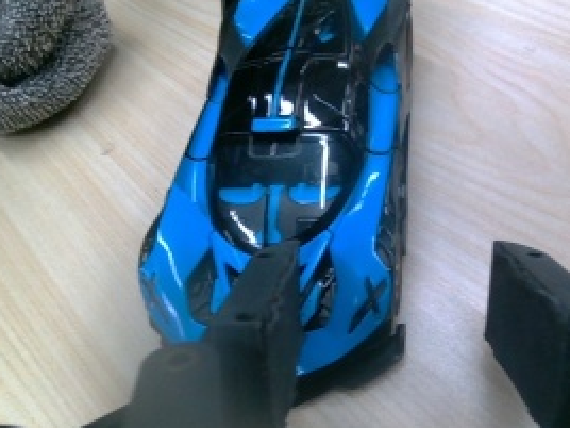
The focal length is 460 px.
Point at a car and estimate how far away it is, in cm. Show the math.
Pixel: (294, 169)
Edges: (173, 182), (405, 188)
Span in the image = √((405 - 173)² + (188 - 182)²) = 232 px
Actual span ≈ 6.4 cm
Depth = focal length · actual span / span in the image = 460 · 6.4 / 232 = 12.7 cm
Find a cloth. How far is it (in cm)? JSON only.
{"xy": [18, 71], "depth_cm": 16.6}
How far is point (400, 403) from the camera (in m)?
0.115
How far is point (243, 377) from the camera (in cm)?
6.9
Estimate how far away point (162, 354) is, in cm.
6.6
